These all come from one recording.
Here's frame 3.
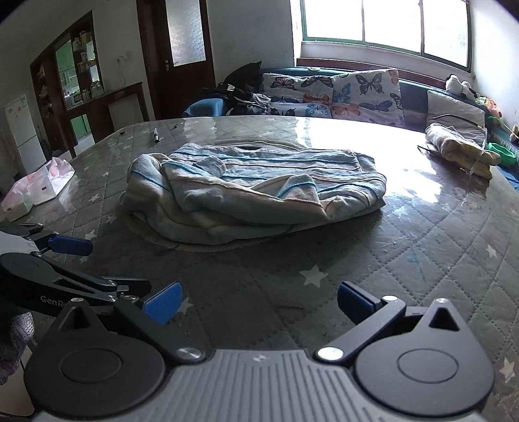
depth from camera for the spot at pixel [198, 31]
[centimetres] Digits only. 206
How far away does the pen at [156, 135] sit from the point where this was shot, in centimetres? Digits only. 56
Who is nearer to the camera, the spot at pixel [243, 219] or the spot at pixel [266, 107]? spot at pixel [243, 219]
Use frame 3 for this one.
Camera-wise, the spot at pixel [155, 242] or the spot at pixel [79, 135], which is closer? spot at pixel [155, 242]
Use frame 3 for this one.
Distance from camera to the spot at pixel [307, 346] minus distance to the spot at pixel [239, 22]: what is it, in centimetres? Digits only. -143
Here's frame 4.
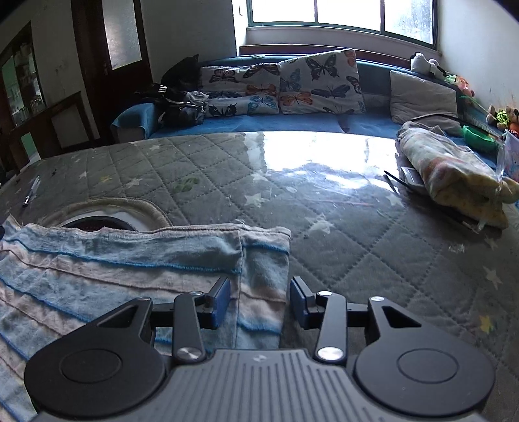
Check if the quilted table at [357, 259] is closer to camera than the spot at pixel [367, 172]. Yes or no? yes
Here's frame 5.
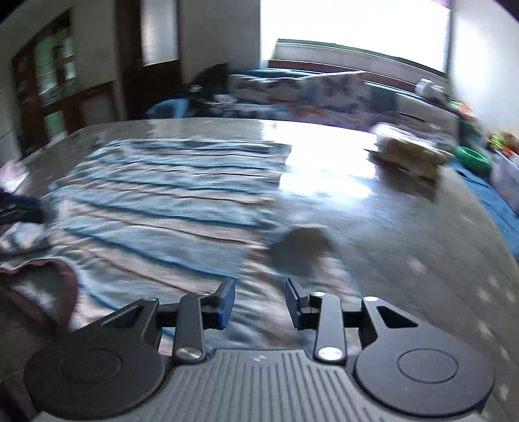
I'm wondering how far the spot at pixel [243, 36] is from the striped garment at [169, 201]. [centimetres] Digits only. 208
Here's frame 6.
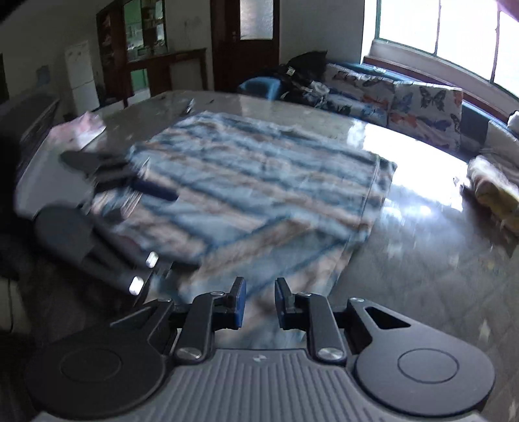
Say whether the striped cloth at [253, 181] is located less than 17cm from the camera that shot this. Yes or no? no
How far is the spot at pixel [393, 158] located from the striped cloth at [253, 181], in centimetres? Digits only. 27
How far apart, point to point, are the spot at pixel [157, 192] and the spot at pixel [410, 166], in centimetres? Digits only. 40
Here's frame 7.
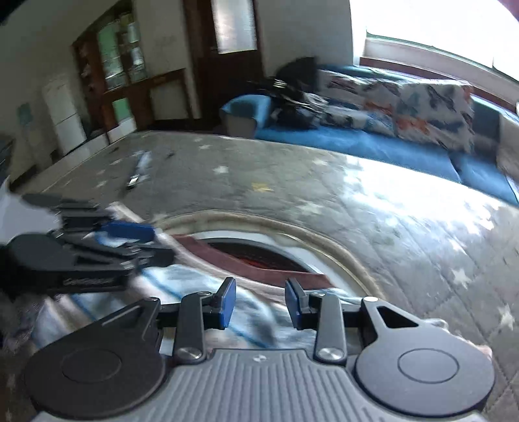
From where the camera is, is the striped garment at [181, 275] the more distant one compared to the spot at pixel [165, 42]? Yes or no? no
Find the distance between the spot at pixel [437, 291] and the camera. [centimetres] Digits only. 16
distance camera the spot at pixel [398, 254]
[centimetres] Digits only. 19
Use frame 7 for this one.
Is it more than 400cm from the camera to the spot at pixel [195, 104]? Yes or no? no
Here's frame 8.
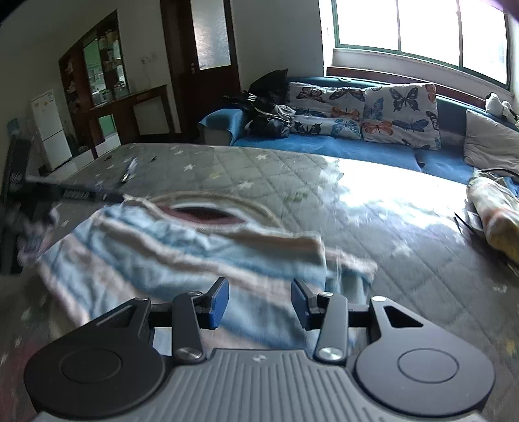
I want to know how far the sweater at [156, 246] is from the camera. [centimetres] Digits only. 27
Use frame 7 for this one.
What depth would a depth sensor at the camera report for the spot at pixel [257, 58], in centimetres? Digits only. 180
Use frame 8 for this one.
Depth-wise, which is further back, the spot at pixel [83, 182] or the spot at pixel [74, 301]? spot at pixel [83, 182]
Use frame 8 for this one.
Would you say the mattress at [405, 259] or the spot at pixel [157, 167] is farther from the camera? spot at pixel [157, 167]
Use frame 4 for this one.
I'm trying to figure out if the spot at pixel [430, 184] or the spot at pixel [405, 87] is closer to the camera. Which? spot at pixel [430, 184]
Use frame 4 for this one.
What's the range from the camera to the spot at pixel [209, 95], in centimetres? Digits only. 141
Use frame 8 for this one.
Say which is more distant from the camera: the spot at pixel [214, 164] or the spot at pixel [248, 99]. spot at pixel [248, 99]
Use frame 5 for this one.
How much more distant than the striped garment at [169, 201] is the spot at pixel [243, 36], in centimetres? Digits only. 133
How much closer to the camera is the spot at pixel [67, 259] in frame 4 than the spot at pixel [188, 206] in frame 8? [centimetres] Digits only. 15
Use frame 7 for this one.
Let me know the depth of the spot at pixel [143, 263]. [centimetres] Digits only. 16
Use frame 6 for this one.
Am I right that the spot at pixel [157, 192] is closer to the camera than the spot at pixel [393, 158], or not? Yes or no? yes
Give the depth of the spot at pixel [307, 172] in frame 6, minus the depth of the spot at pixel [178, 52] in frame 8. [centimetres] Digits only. -175
